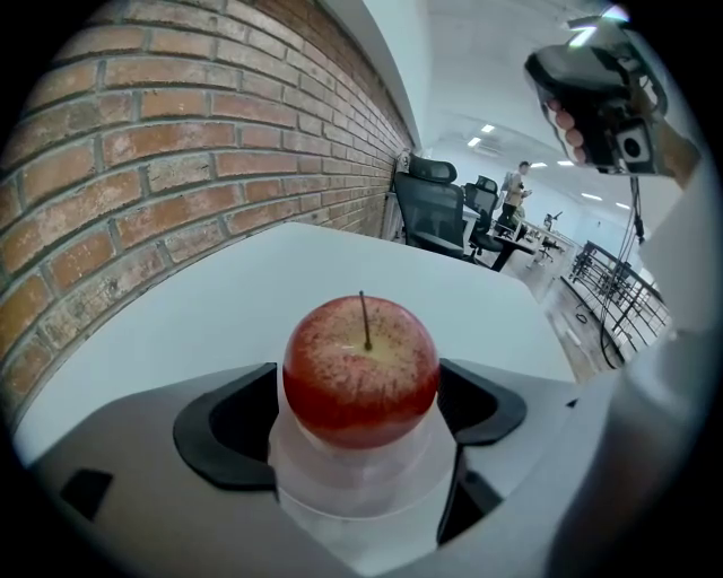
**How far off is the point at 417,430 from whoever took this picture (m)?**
~0.095 meters.

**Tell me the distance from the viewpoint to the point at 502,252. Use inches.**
~29.1 inches.

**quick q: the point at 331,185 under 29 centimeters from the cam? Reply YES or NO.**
NO.

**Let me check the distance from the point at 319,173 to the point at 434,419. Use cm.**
~62.6 centimeters.

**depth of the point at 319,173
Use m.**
~0.481 meters.

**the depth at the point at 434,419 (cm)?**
~10.1 centimeters.

